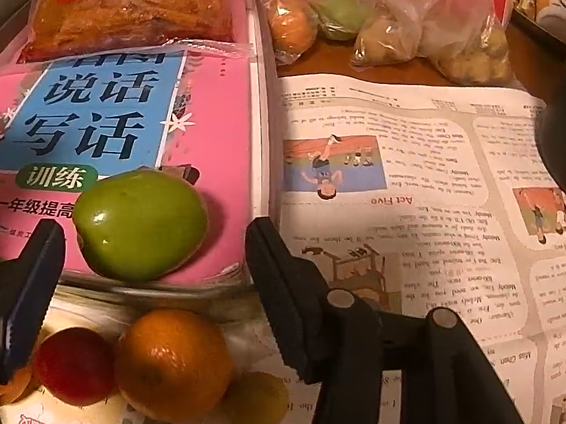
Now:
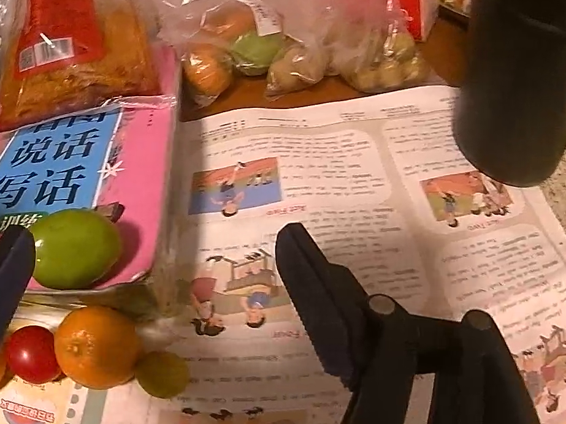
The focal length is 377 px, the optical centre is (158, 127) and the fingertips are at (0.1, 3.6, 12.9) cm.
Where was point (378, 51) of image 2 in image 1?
[476, 41]
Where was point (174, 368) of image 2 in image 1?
[279, 396]
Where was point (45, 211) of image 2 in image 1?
[91, 166]
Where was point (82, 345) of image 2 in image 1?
[162, 366]
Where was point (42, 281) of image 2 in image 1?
[104, 267]
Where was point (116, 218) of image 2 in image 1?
[188, 185]
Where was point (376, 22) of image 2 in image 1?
[484, 9]
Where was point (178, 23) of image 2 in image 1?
out of view
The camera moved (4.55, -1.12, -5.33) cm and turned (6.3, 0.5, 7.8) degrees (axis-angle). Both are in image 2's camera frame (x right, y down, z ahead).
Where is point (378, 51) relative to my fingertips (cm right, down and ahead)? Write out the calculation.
Same point in image 1: (476, 41)
Lens distortion: too large to triangulate
Estimated depth ≈ 26.2 cm
Right of the camera ≈ 17.8 cm
Down from the camera ≈ -6.2 cm
Offset = (right, down, depth) - fingertips = (17.8, -6.2, 26.2) - (0.1, 3.6, 12.9) = (17.7, -9.8, 13.3) cm
Between the fingers? no
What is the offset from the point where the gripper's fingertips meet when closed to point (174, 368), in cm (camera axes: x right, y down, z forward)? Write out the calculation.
Same point in image 1: (279, 396)
Lens distortion: too large to triangulate
Estimated depth ≈ 14.3 cm
Right of the camera ≈ 0.7 cm
Down from the camera ≈ 10.7 cm
Offset = (right, down, depth) - fingertips = (0.7, 10.7, 14.3) - (0.1, 3.6, 12.9) = (0.6, 7.1, 1.4) cm
Between the fingers? no
